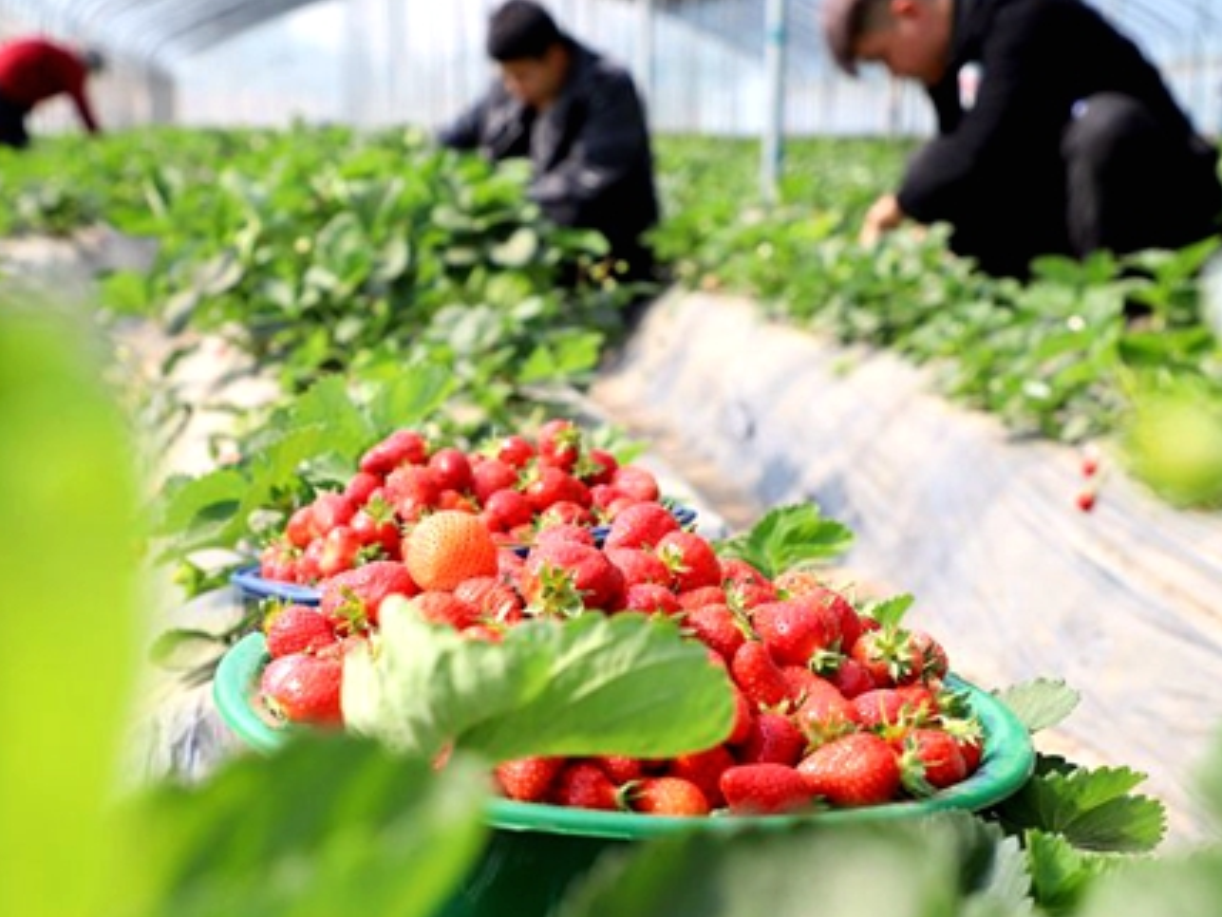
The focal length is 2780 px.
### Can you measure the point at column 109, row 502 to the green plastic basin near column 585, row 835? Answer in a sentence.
I get 45.1 cm.

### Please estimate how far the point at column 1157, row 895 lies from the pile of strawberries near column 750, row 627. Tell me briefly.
Straight line: 44.5 cm.

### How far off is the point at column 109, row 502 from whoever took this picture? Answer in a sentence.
The point at column 109, row 502 sits about 72.9 cm away.

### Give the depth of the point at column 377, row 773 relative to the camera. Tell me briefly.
Maybe 78.2 cm.

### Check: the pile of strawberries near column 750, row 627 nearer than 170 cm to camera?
yes

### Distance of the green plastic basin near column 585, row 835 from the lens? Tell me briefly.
Close to 113.8 cm.

